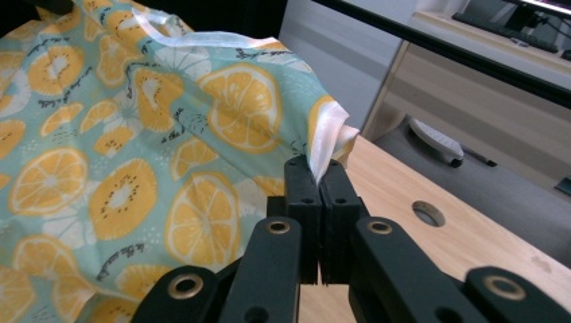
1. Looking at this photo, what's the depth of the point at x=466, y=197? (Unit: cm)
roughly 145.7 cm
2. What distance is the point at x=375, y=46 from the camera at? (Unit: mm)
roughly 1344 mm
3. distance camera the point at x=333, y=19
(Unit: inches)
roughly 56.1 in
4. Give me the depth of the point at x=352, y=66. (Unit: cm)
roughly 144.6 cm
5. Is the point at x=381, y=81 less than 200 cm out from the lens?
yes
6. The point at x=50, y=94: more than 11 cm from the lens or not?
yes
